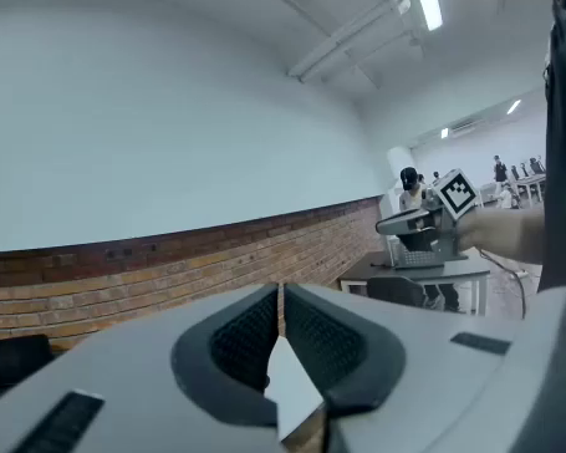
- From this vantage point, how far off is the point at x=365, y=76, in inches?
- Roughly 83.8 inches
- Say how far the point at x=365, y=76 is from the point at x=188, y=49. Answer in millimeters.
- Roughly 2531 millimeters
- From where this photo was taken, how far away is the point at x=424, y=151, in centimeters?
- Roughly 533.7 centimeters
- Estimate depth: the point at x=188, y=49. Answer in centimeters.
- Roughly 79.5 centimeters
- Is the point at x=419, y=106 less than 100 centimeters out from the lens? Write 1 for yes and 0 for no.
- 0
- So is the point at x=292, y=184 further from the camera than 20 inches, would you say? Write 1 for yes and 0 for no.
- 1
